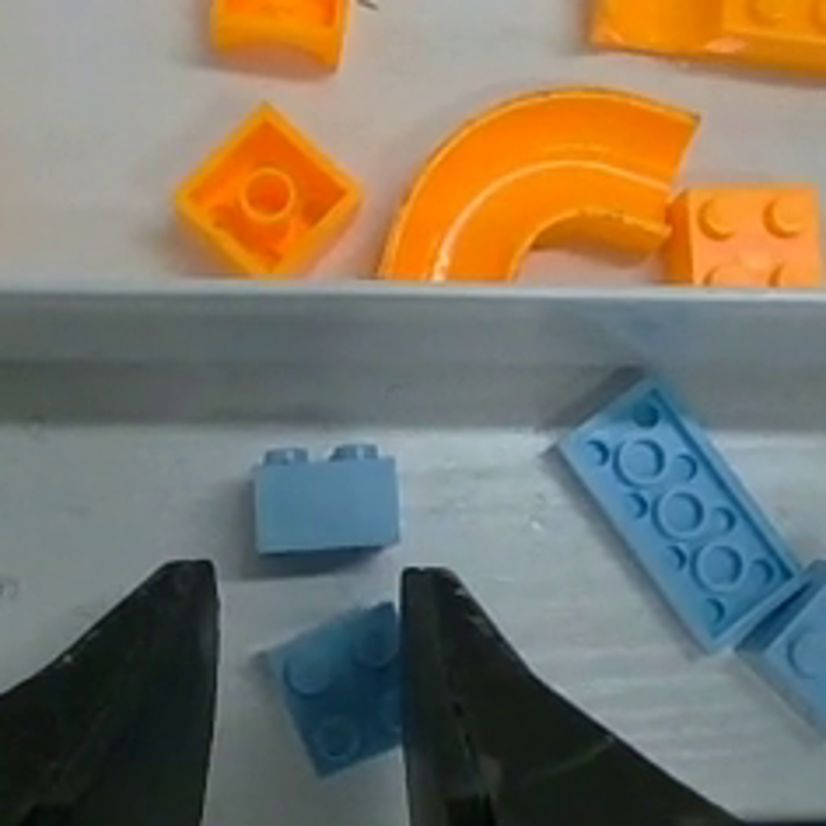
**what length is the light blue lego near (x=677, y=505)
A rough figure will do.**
approximately 0.03 meters

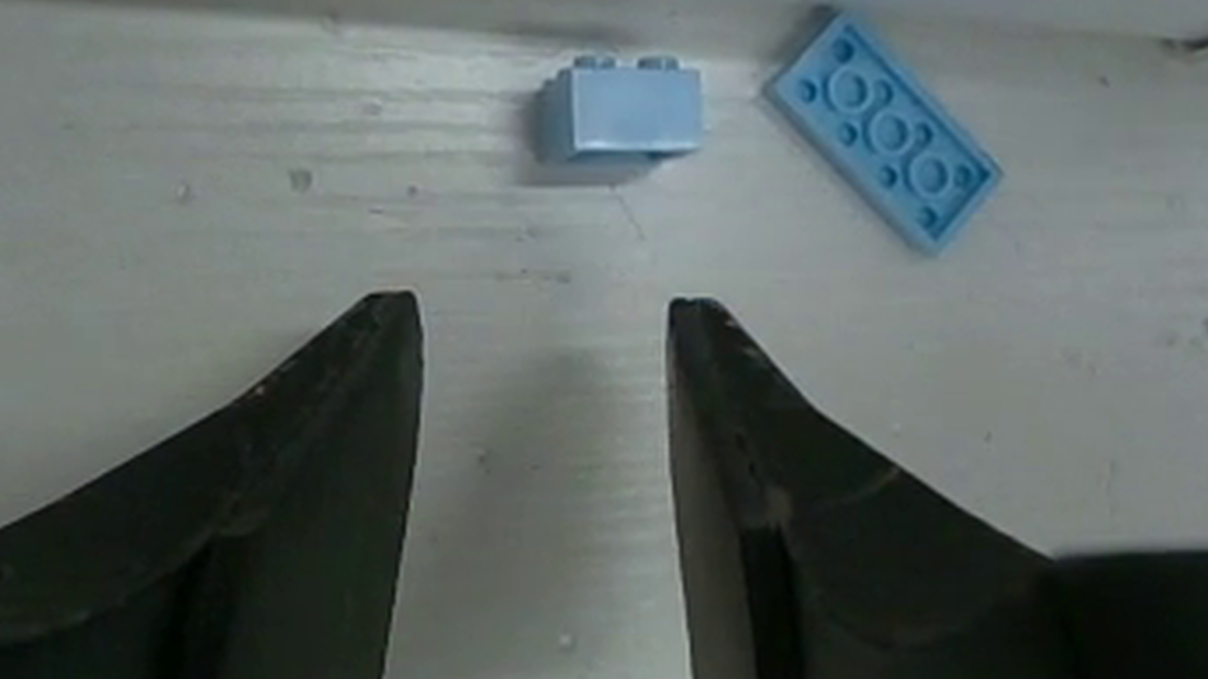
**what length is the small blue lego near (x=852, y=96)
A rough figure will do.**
approximately 0.03 meters

